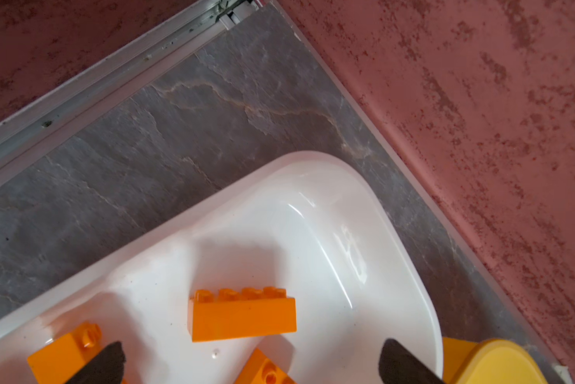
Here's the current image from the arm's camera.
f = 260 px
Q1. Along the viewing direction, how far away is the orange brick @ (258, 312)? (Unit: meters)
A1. 0.157 m

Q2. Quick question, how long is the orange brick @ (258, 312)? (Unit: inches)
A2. 2.6 in

